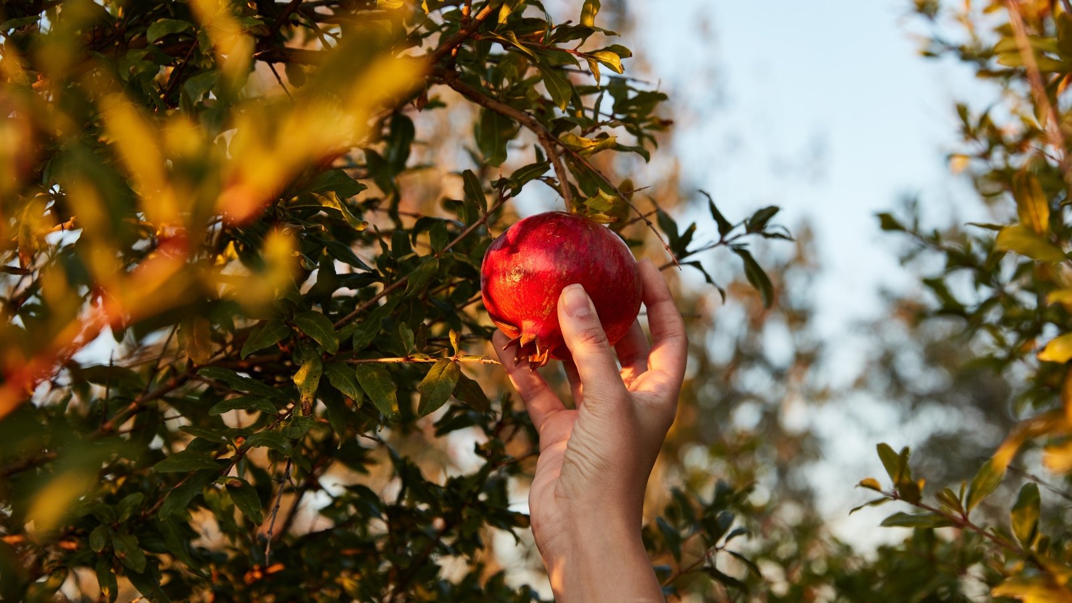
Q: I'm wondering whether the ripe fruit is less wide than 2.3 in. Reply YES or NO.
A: NO
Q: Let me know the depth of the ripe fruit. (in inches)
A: 22.9 in
